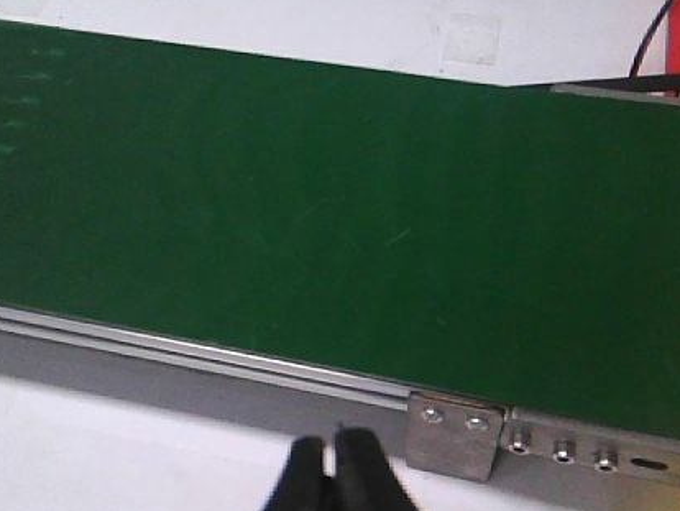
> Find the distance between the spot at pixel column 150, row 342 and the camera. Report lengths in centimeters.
29.6 centimeters.
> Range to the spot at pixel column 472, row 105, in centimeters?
34.7 centimeters.
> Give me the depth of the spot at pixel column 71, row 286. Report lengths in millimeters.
306 millimeters.
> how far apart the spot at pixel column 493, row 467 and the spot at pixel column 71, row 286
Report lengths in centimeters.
18.5 centimeters.
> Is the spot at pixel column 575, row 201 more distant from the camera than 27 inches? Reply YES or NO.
NO.
